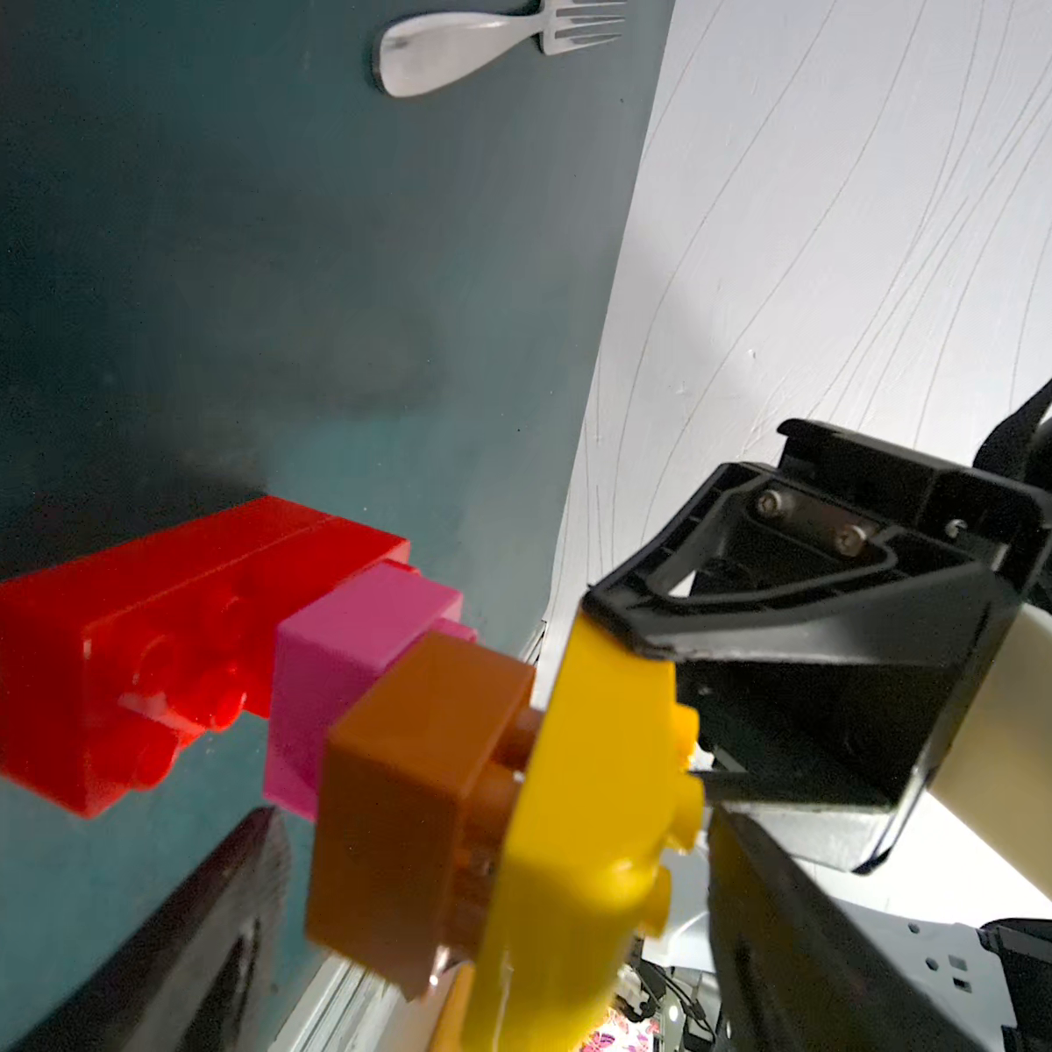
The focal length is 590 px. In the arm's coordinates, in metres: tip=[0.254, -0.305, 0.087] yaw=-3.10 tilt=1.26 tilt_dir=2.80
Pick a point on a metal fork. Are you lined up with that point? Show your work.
Metal fork: pixel (444, 46)
Where the gripper would land if lowered straight down: (237, 734)
Gap right in the picture ~ 0.161 m
Gap up in the picture ~ 0.064 m
Picture right, in the arm's axes = (cos(yaw), sin(yaw)) = (cos(-3.10), sin(-3.10)) = (-0.999, -0.042)
Picture up, in the arm's axes = (-sin(yaw), cos(yaw)) = (0.042, -0.999)
Move = gap right * picture right + gap up * picture up = 0.161 * (-0.999, -0.042) + 0.064 * (0.042, -0.999) = (-0.158, -0.071) m
Goal = tip + move = (0.254, -0.305) + (-0.158, -0.071) = (0.096, -0.376) m
Distance to move = sqrt((-0.158)**2 + (-0.071)**2) = 0.173 m
Lined up (within 0.02 m)? 0.173 >= 0.02, so no
